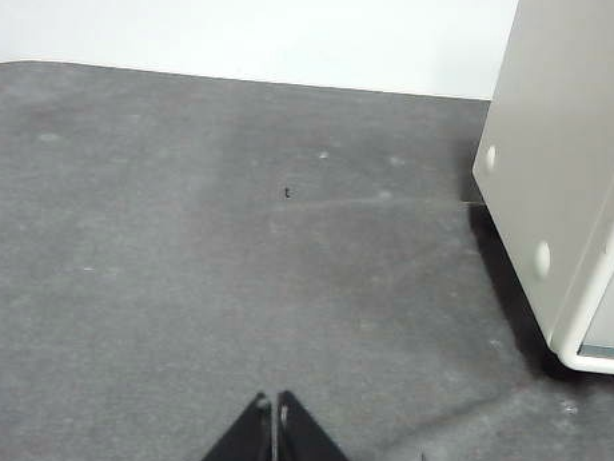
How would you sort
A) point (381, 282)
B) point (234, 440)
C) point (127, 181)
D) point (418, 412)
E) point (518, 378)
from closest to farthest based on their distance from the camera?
point (234, 440), point (418, 412), point (518, 378), point (381, 282), point (127, 181)

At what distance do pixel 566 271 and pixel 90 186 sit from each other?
1.056 feet

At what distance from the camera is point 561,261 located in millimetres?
281

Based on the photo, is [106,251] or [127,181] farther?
[127,181]

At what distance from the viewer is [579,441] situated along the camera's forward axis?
0.894 feet

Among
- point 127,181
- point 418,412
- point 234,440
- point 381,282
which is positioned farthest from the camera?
point 127,181

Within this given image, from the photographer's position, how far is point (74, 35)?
0.665 metres

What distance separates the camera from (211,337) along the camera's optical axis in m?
0.307

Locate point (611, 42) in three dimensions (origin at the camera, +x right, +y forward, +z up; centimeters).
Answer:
(12.3, 25.8, 7.6)

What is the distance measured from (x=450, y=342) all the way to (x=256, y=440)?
0.244 m

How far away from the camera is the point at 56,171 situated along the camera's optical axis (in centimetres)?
45.5

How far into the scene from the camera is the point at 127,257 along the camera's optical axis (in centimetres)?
36.4

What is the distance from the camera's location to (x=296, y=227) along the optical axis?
1.359 feet

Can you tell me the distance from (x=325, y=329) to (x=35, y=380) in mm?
145

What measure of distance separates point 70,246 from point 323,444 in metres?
0.311

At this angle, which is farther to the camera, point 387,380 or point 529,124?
point 529,124

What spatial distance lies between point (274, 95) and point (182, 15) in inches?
5.08

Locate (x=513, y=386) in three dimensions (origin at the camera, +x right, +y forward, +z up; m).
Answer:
(0.100, 0.298, -0.076)

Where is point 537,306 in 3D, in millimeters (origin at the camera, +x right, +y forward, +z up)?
(112, 300, -37)

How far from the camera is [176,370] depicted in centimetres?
28.3

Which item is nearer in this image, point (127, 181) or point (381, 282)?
point (381, 282)

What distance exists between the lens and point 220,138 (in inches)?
21.23

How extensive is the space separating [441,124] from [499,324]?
0.321m
